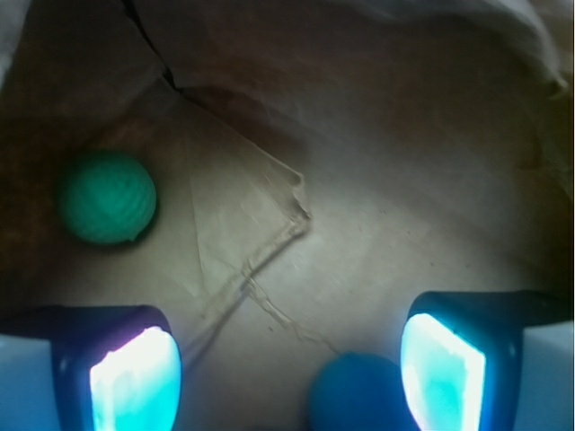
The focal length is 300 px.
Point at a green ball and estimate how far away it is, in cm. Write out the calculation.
Position in the image: (107, 198)
Edges: (57, 197), (157, 197)
Span in the image = 157 - 57 = 100 px
Actual span: about 3.8 cm
Distance = focal length * actual span / span in the image = 300 * 3.8 / 100 = 11.4 cm
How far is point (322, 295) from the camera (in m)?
0.13
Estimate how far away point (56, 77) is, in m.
0.10
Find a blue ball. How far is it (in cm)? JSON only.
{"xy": [355, 392], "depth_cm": 11.6}
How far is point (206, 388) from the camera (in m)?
0.12
